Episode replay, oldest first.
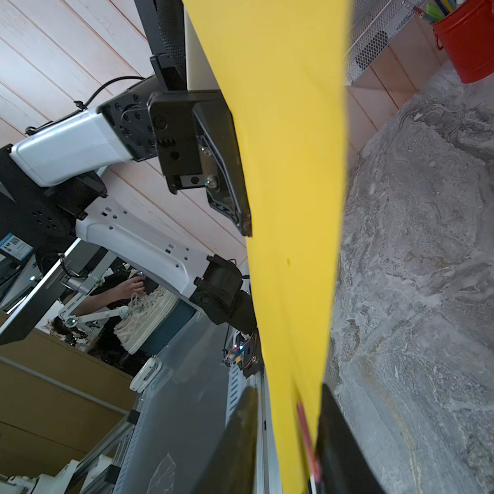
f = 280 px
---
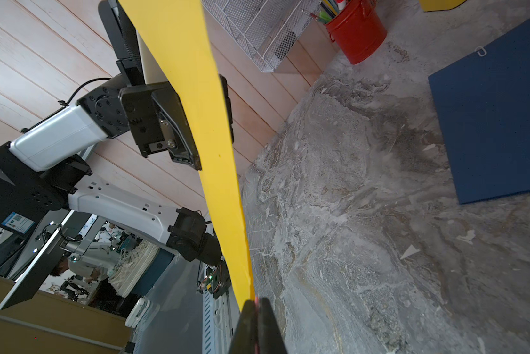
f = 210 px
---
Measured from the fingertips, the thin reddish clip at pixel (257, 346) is 2.5 centimeters away.
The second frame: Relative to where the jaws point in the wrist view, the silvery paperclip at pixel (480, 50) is 11.4 centimeters up.
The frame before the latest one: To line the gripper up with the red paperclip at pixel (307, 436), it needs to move 0.5 centimeters to the right.
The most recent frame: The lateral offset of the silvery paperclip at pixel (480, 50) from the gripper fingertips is 29.9 centimeters to the right.
